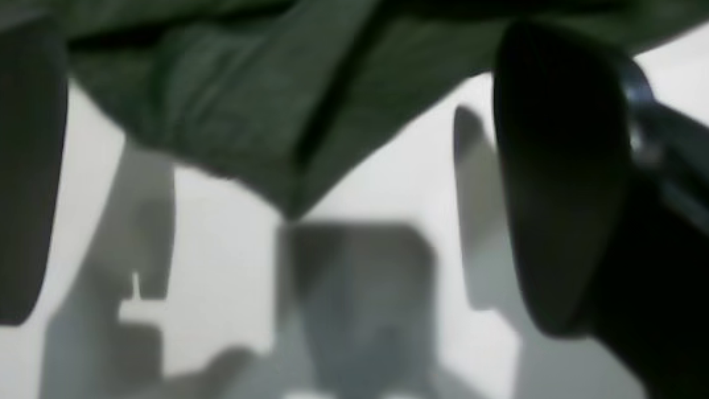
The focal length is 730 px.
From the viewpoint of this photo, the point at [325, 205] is 7.1 inches away.
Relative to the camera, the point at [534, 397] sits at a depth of 6.9 inches.
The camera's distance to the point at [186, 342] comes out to 7.2 inches.
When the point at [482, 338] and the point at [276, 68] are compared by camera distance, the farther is the point at [482, 338].
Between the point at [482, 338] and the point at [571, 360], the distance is 0.8 inches.
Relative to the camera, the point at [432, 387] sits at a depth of 7.0 inches.
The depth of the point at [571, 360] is 6.9 inches.
